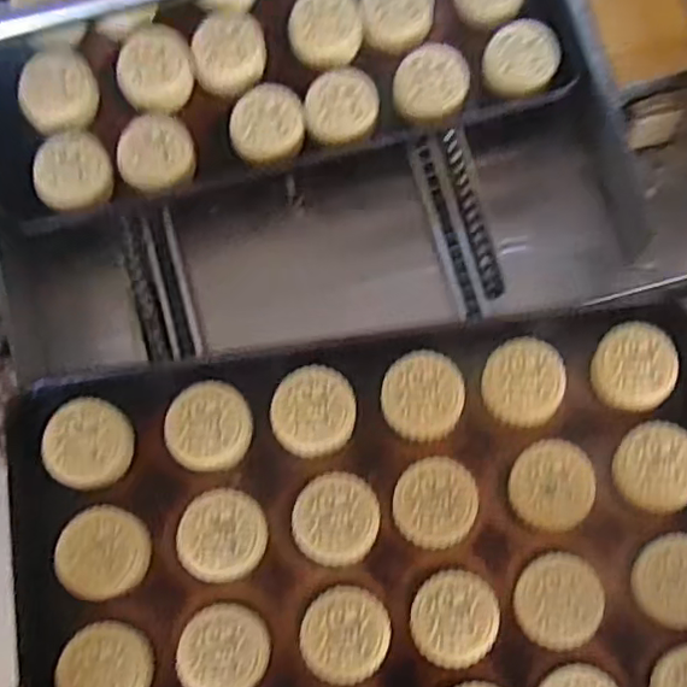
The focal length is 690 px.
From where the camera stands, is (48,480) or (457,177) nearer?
(48,480)

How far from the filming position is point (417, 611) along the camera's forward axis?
1.723 feet

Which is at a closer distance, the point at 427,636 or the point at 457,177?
the point at 427,636

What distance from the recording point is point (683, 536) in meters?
0.52

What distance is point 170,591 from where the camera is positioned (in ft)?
1.88

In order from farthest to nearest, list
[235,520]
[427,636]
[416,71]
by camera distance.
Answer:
[416,71], [235,520], [427,636]

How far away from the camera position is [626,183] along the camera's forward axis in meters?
0.74

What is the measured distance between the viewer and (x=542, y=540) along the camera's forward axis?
1.845 feet

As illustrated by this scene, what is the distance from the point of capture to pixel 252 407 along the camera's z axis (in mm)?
625

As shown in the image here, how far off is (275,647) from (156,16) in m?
0.67

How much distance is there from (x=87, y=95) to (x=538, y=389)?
559mm

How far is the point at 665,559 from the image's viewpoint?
1.701 feet

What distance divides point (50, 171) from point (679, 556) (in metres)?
0.69

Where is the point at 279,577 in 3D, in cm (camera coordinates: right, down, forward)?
(-5.5, 20.6, 57.3)

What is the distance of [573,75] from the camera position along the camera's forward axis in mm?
759

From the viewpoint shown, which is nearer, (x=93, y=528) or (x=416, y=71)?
(x=93, y=528)

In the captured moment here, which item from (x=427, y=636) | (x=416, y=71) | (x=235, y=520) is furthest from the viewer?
(x=416, y=71)

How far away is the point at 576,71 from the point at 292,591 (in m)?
0.59

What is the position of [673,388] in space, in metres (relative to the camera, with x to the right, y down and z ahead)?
(0.289, 0.043, 0.579)

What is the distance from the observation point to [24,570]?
1.861 feet

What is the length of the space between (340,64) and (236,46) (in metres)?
0.11

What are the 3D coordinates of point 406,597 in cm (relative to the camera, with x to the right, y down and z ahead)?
(5.4, 21.9, 55.4)

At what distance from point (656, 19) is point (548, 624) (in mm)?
608
